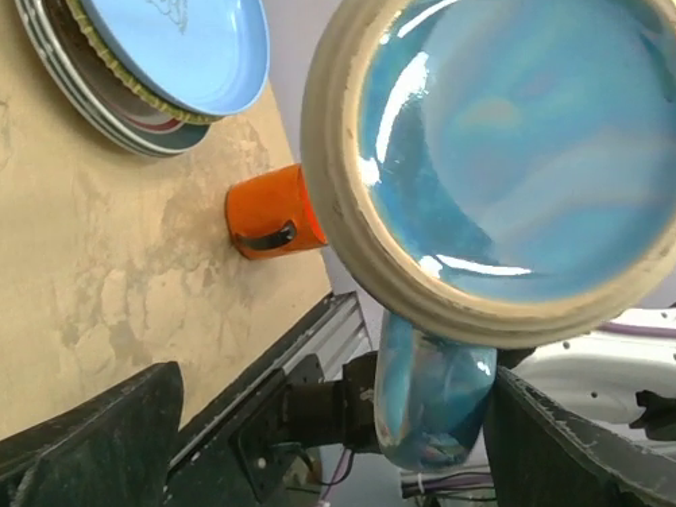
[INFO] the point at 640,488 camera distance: 0.069 m
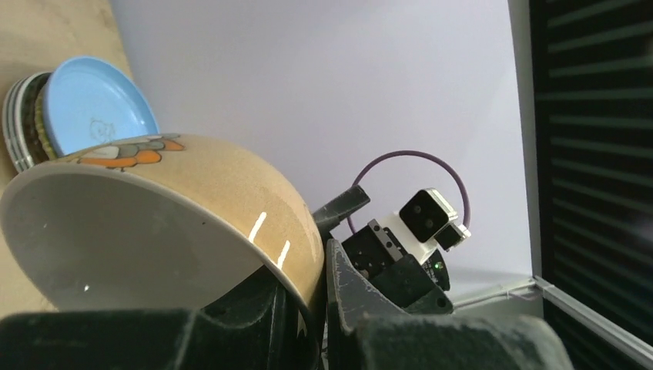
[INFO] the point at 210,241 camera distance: 0.152 m
